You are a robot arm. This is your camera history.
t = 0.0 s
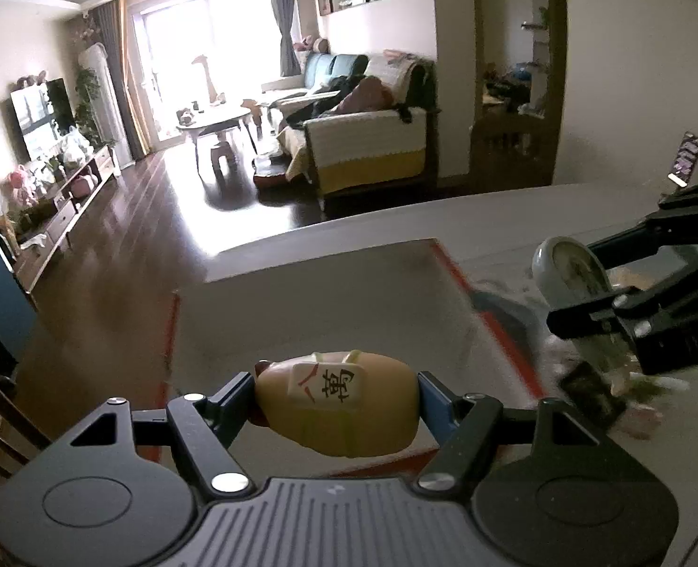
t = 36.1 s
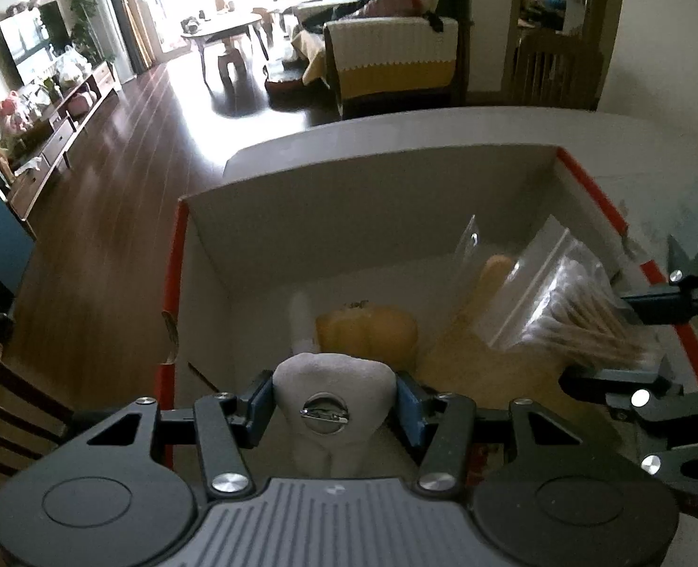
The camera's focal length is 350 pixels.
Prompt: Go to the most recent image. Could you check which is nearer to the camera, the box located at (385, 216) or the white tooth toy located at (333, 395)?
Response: The white tooth toy.

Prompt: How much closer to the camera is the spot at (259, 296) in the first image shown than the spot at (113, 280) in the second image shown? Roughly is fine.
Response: 0.91 m.

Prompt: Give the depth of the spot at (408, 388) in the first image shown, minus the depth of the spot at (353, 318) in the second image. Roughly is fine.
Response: -0.10 m.

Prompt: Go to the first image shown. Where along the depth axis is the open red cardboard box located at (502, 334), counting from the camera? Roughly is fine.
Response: 0.26 m.

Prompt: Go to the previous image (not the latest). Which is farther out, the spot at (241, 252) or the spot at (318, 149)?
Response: The spot at (318, 149).

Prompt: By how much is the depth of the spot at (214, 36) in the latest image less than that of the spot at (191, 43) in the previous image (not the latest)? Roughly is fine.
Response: 1.15 m.

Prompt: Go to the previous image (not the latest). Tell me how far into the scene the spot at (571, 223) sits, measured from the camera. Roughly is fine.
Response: 0.59 m.

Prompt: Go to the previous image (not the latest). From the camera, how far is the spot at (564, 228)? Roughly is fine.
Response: 0.58 m.

